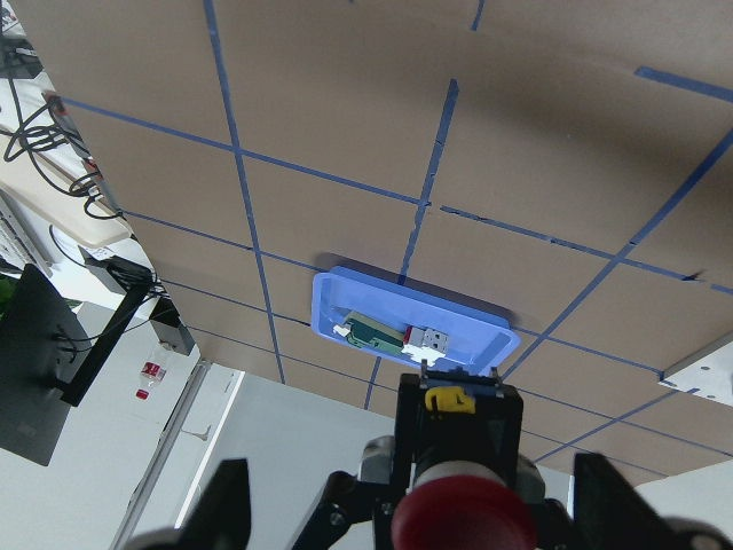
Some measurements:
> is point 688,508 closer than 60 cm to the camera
Nope.
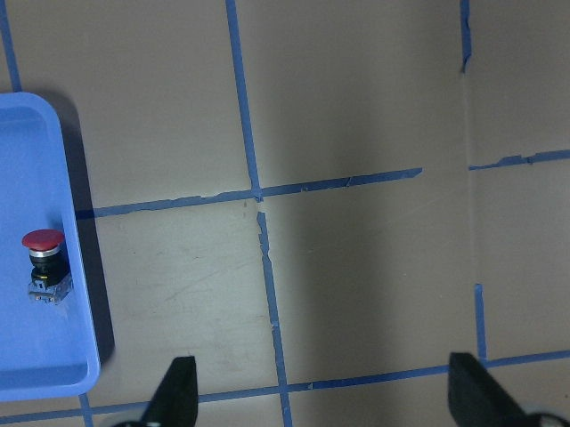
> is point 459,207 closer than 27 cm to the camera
Nope.
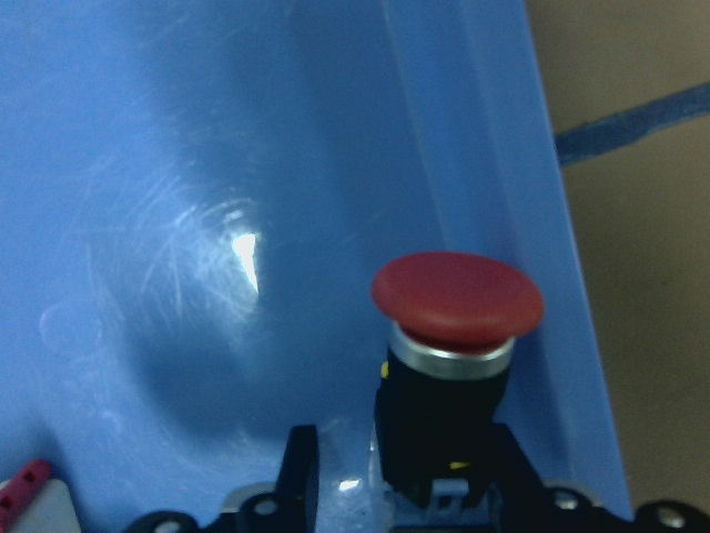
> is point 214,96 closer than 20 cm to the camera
Yep.
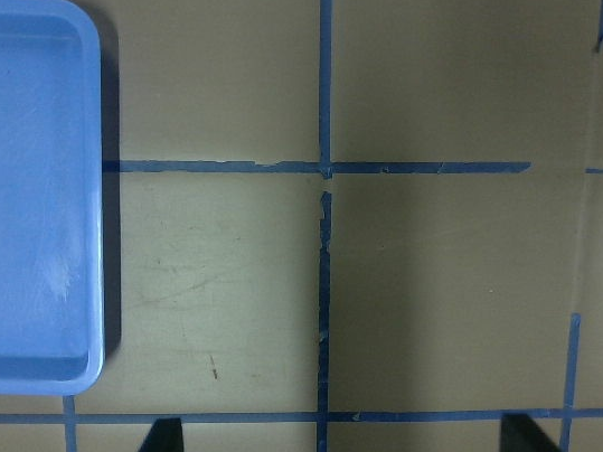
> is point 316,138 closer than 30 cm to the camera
Nope.
